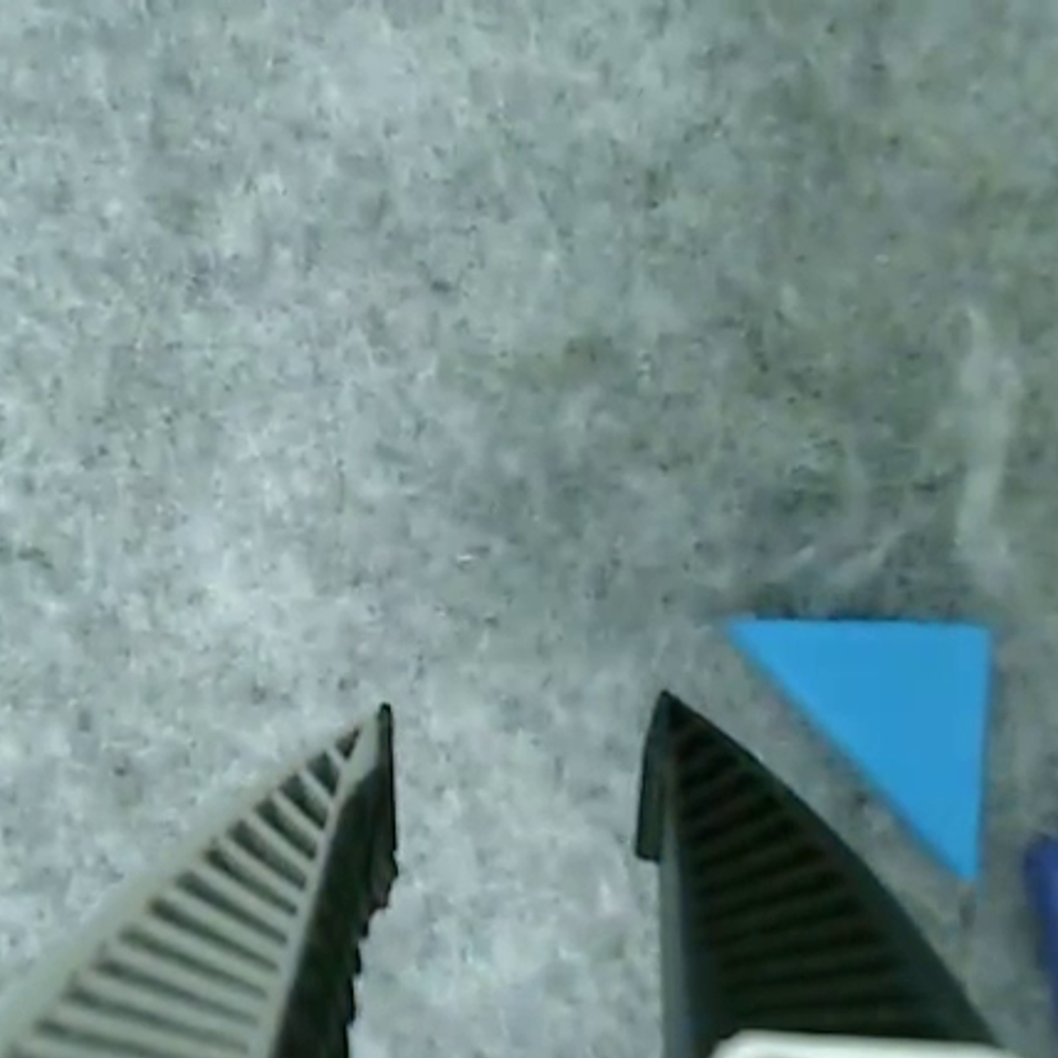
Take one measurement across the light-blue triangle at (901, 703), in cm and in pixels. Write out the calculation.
True span ≈ 2.2 cm
Endpoints: (849, 753), (980, 629)
Span in the image = √((980 − 849)² + (753 − 629)²) = 180 px
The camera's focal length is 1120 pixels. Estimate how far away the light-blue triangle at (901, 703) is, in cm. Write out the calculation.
Distance = focal length × true span ÷ span in the image = 1120 × 2.2 ÷ 180 = 13.7 cm
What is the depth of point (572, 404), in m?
0.142
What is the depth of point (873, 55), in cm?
13.6
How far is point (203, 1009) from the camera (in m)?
0.083
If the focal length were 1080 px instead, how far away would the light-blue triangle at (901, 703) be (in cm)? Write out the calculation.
Distance = focal length × true span ÷ span in the image = 1080 × 2.2 ÷ 180 = 13.2 cm
